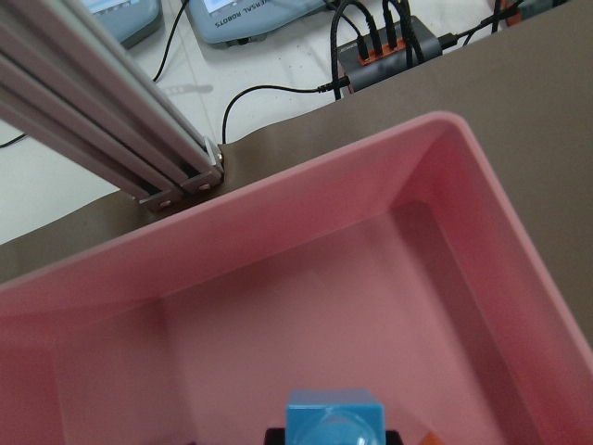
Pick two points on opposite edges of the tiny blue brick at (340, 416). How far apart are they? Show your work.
Physical size ≈ 2.9 cm
Opposite edges: (286, 416), (384, 416)
Apparent size = 384 - 286 = 98 px
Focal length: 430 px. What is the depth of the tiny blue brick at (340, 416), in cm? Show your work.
Depth = focal length * physical size / apparent size = 430 * 2.9 / 98 = 12.7 cm
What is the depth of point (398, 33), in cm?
42.4
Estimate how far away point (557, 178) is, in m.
0.290
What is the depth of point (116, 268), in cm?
25.1
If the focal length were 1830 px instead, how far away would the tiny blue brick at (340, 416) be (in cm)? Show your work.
Depth = focal length * physical size / apparent size = 1830 * 2.9 / 98 = 54.2 cm
